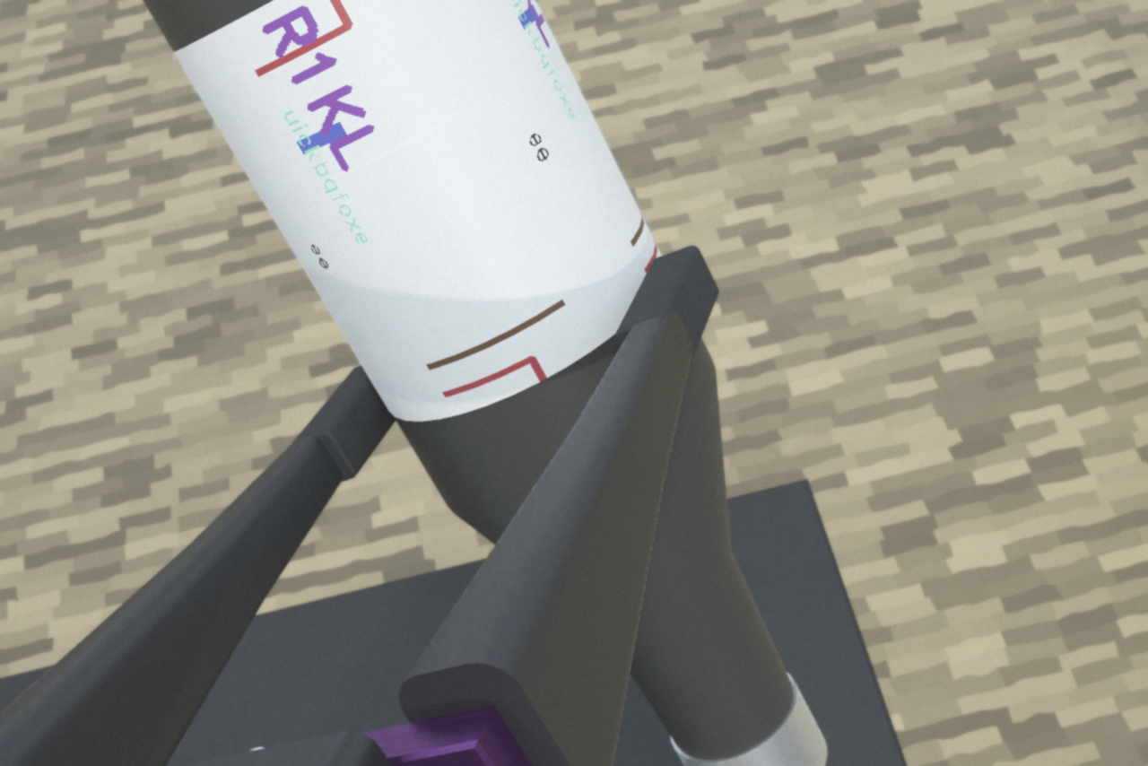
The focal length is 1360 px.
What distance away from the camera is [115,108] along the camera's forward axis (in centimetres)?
177.0

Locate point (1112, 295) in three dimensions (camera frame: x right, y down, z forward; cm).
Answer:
(58.7, -9.5, 148.1)

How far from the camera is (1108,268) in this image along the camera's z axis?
58.98 inches

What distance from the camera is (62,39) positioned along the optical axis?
72.62 inches

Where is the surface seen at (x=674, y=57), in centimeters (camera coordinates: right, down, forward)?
(12.6, -41.1, 171.6)

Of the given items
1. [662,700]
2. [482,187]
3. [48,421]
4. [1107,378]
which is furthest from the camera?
[48,421]

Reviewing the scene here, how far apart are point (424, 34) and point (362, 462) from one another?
8.3 centimetres

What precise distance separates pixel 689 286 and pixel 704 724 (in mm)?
99

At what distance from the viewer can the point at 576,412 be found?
0.24 m

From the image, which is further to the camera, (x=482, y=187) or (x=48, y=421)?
(x=48, y=421)

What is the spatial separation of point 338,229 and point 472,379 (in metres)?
0.03

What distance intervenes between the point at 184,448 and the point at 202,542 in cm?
133.5

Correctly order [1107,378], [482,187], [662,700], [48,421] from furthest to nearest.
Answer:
1. [48,421]
2. [1107,378]
3. [662,700]
4. [482,187]

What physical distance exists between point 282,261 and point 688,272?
1437mm

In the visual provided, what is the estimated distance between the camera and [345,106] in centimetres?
21.5

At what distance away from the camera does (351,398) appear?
25.9 centimetres

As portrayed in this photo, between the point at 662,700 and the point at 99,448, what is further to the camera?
the point at 99,448

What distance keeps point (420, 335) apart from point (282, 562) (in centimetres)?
4.5

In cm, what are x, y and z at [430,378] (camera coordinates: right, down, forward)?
(-2.5, -0.1, 23.7)

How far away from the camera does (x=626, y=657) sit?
6.34 inches

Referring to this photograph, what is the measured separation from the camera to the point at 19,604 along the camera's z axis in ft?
4.69

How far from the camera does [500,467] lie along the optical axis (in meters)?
0.24
